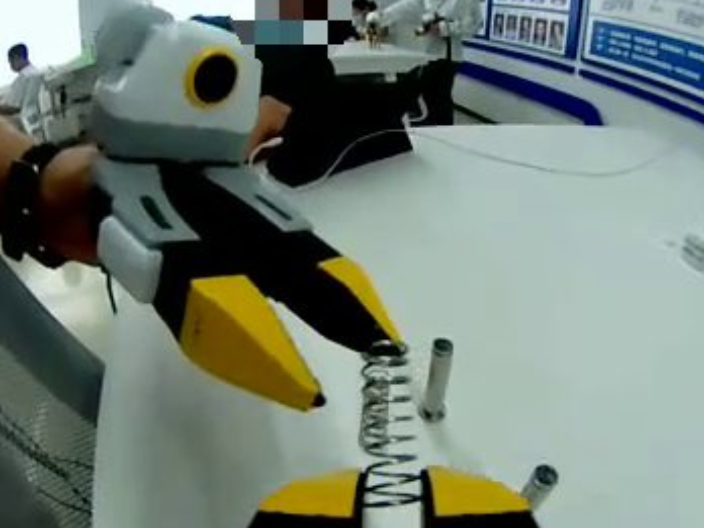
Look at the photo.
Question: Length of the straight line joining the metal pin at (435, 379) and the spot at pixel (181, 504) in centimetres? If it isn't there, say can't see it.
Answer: 15.9 cm.

